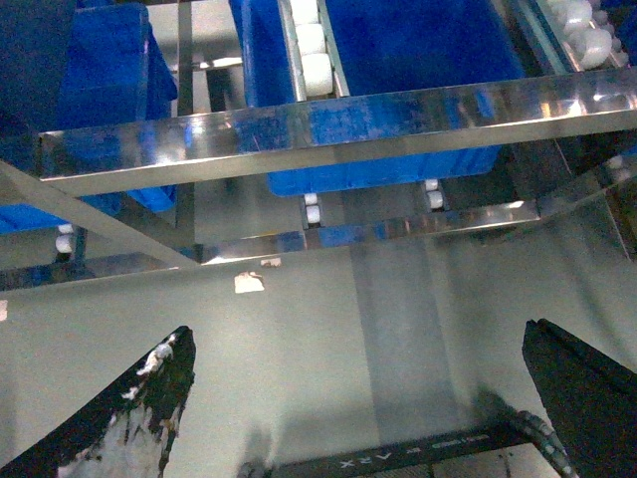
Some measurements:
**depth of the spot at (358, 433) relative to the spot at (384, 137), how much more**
The spot at (358, 433) is farther by 55.9 cm.

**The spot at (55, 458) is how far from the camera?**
Looks like 6.1 cm.

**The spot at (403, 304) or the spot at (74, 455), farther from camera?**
the spot at (403, 304)

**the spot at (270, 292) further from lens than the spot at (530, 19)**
Yes.

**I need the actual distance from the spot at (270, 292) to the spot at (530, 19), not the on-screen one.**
Just about 66.4 cm.

